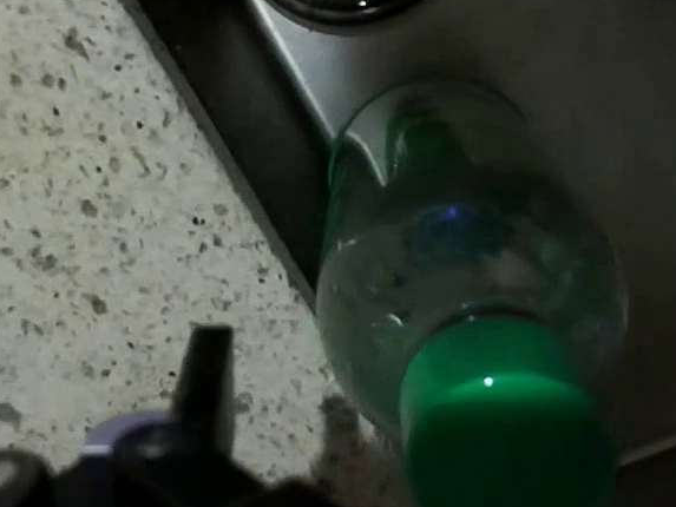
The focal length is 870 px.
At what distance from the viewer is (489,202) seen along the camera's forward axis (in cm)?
22.4

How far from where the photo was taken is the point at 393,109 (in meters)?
0.36

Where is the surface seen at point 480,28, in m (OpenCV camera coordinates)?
(0.064, -0.101, 0.393)

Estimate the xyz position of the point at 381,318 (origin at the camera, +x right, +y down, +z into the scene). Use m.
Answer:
(0.010, 0.016, 0.212)

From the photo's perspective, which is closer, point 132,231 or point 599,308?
point 599,308

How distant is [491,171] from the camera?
0.24m

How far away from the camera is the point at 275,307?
0.27 m

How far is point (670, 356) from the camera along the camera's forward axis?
44.7 centimetres

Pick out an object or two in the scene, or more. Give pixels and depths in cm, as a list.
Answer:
- sink [674, 81]: 40.1 cm
- green lid [506, 442]: 16.7 cm

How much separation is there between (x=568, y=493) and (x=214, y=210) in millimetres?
134

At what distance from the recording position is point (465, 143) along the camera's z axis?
0.27 m

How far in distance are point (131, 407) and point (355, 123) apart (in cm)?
16.2

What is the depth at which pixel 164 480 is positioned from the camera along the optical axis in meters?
0.11

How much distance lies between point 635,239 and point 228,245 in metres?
0.24

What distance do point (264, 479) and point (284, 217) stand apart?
9.0cm

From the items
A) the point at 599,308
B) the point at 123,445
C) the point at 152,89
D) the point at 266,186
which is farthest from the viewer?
the point at 266,186

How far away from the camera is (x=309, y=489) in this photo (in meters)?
0.10

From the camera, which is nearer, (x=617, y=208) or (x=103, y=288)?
(x=103, y=288)
